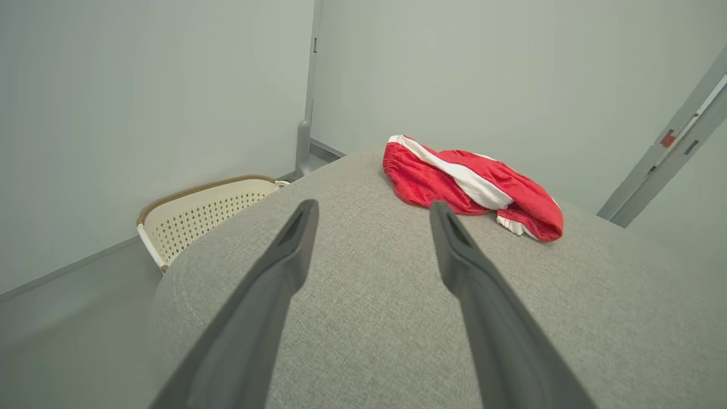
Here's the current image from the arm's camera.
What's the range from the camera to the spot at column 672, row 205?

61.8 centimeters

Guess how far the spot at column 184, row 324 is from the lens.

21.7 centimeters

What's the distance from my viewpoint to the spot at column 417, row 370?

20.2 centimeters

